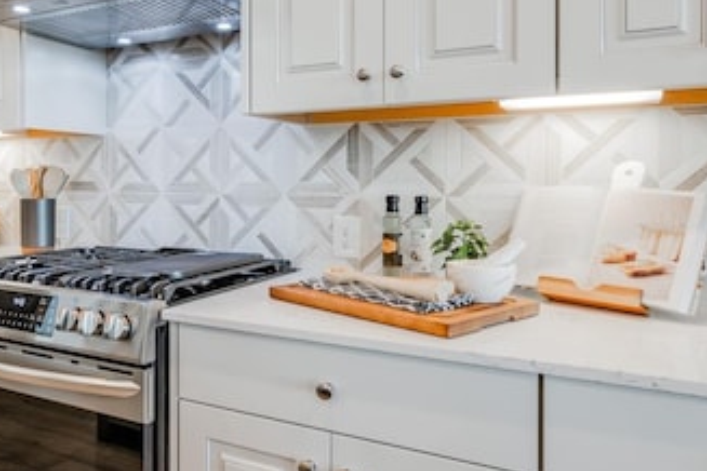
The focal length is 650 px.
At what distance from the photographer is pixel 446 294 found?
1.33 m

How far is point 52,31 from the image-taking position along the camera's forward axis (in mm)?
1877

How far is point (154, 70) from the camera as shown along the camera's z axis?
6.81ft

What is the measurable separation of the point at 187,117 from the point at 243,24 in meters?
0.55

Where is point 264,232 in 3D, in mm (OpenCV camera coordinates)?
(-278, -12, 1960)

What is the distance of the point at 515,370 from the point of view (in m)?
1.07

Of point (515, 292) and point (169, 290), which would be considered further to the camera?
point (515, 292)

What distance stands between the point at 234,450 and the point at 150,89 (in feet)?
4.27

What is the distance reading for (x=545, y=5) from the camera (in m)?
1.33

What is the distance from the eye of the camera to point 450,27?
140 cm

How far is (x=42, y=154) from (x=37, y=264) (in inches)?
34.3

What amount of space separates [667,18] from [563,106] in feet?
1.17

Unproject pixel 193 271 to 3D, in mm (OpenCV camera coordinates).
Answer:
(-390, 85, 1522)

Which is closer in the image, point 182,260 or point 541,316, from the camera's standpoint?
point 541,316

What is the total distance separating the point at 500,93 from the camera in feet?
4.54

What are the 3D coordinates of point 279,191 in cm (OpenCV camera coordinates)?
(-23, -14, 193)

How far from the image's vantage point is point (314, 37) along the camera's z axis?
4.97ft

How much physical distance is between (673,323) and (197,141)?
1367mm

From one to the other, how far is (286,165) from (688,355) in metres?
1.14

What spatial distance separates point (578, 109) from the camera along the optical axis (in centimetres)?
163
